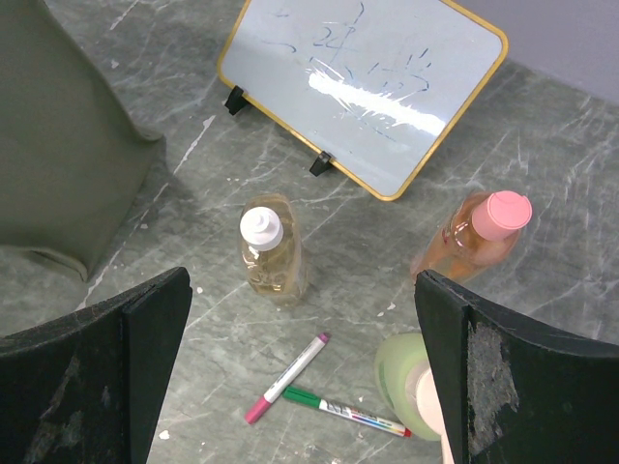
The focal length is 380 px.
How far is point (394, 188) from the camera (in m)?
0.446
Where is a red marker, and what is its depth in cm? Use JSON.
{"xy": [290, 377], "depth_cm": 41.5}
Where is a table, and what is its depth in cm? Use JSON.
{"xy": [302, 319], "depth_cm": 44.1}
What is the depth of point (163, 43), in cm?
56.0
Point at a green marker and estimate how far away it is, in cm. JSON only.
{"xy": [343, 411], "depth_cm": 40.3}
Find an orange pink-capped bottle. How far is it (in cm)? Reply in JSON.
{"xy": [474, 237], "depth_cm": 29.0}
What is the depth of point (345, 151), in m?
0.460
